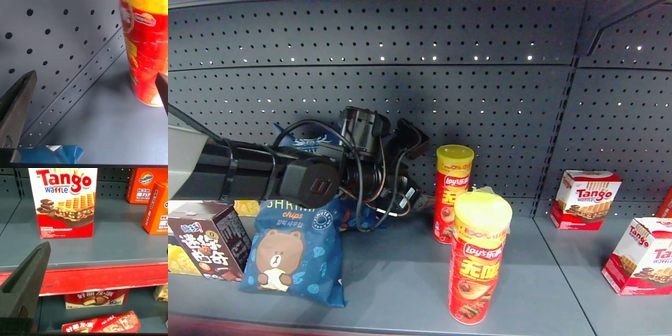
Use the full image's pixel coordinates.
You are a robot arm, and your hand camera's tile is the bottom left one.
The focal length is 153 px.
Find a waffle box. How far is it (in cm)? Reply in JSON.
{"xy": [65, 200], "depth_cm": 26.8}
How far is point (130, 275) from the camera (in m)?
0.268
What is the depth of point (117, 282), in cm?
26.7
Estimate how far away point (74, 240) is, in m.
0.298
